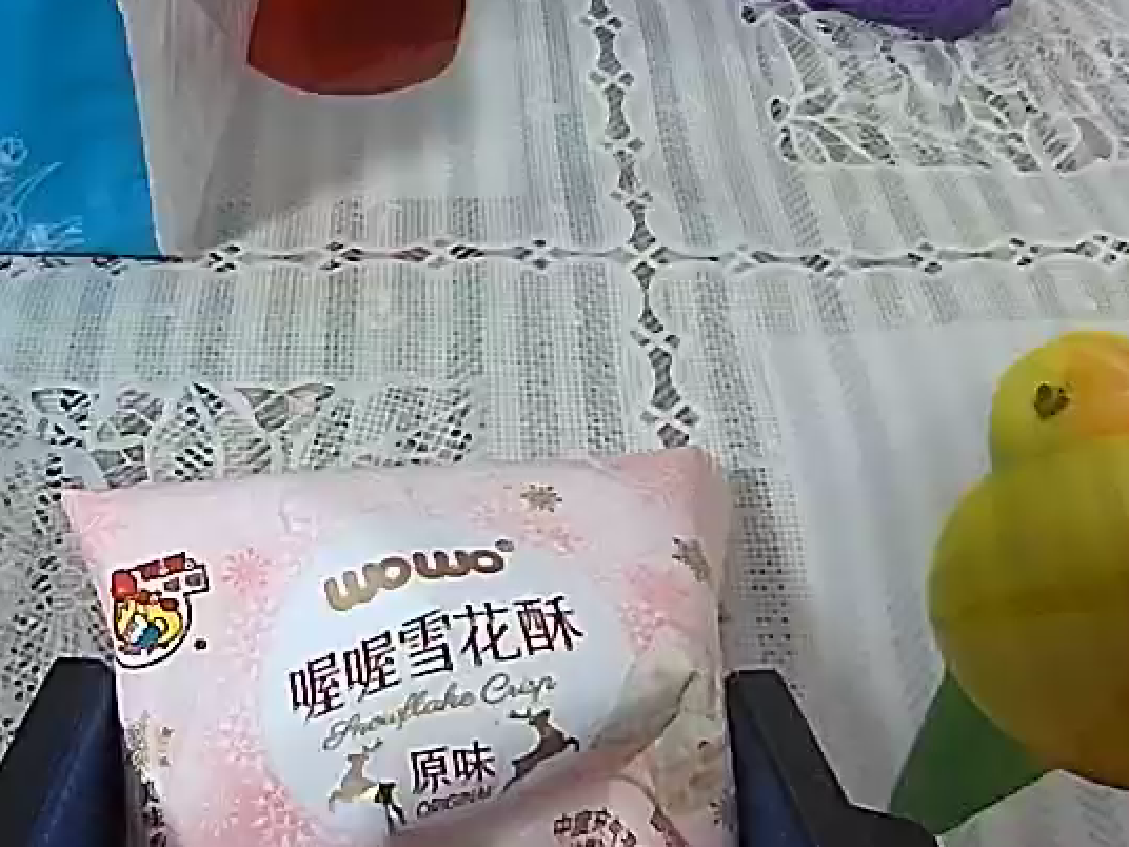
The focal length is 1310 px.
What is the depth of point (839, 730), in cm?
12.3
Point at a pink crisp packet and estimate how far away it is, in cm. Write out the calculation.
Pixel: (430, 725)
Endpoints: (129, 773), (721, 706)
Size in pixels = sqrt((721 - 129)^2 + (773 - 706)^2) = 596 px
Real size: about 4.9 cm
Depth = focal length * real size / size in pixels = 1310 * 4.9 / 596 = 10.8 cm
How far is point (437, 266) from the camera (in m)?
0.17
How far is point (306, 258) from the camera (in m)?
0.17
